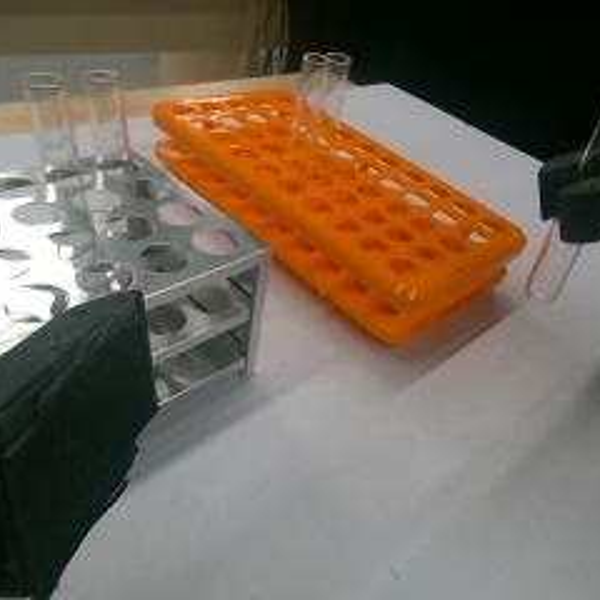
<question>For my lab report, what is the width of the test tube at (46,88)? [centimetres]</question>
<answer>The test tube at (46,88): about 1.5 cm.</answer>
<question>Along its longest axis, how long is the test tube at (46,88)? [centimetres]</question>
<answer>Maybe 4.0 cm.</answer>
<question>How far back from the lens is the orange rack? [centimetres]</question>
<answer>The orange rack sits about 29.6 cm away.</answer>
